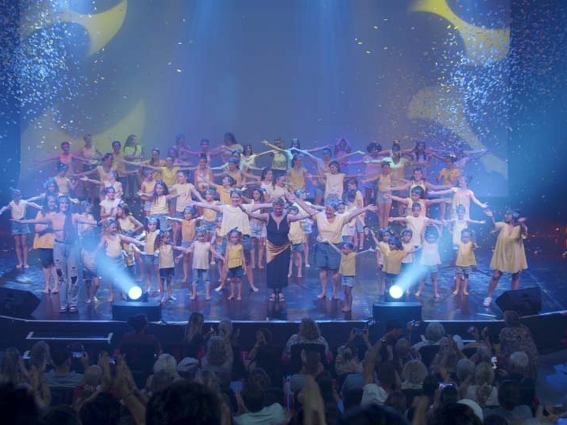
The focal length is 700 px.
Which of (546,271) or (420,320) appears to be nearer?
(420,320)

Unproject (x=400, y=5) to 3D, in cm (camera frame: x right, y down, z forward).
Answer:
(293, -520, 1751)

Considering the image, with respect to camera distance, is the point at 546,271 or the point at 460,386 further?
the point at 546,271

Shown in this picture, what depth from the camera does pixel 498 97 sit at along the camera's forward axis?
1765 cm

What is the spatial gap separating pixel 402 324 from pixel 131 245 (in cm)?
422

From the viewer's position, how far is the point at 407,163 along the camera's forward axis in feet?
46.4

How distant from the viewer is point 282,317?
1013 centimetres

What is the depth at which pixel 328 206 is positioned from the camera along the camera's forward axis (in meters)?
10.6

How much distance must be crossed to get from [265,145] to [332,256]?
25.4 ft

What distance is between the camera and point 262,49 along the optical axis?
58.4 feet

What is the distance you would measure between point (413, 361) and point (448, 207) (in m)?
7.89

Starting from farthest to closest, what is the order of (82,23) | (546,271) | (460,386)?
1. (82,23)
2. (546,271)
3. (460,386)

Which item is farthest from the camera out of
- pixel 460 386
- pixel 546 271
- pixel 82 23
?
pixel 82 23

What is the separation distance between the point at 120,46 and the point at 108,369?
14.1 metres

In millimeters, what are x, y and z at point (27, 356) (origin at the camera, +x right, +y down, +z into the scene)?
(-3027, 1707, 8312)

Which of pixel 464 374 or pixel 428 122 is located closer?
pixel 464 374

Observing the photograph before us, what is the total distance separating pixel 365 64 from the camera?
17.7 m

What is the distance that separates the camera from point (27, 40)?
1719cm

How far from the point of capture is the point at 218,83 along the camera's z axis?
17.8 metres

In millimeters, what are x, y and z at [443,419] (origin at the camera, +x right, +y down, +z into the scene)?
(660, 852, 2879)

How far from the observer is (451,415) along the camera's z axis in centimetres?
287

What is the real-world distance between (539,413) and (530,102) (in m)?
13.0

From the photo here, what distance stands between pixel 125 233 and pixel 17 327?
2.03m
